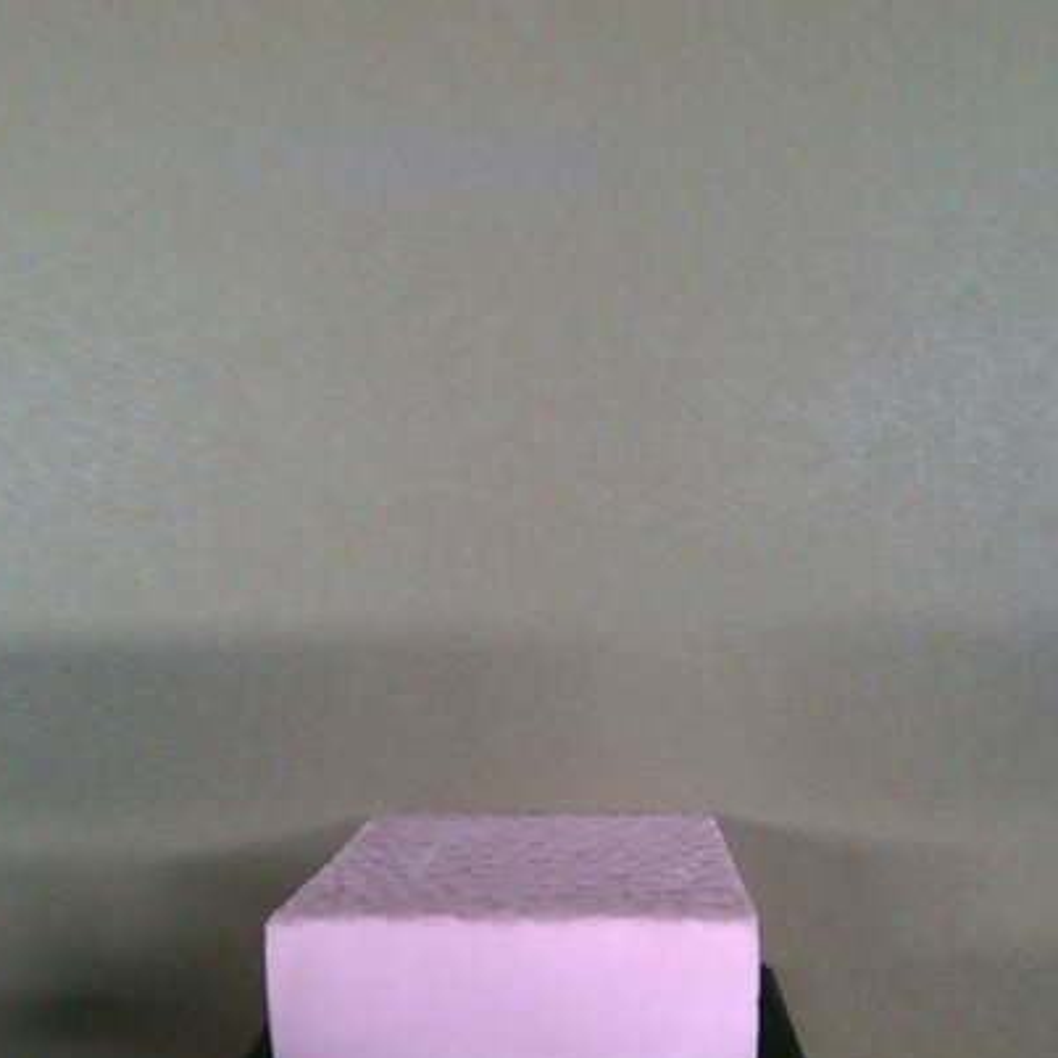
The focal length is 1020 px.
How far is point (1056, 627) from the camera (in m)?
0.176
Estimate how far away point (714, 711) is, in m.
0.178
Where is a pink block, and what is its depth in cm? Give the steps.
Pixel: (511, 998)
Edge pixels: (272, 1039), (756, 1039)
Span in the image = 756 - 272 = 484 px
True span: about 5.8 cm
Distance from the camera = focal length * true span / span in the image = 1020 * 5.8 / 484 = 12.2 cm
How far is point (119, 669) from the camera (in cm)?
18.0
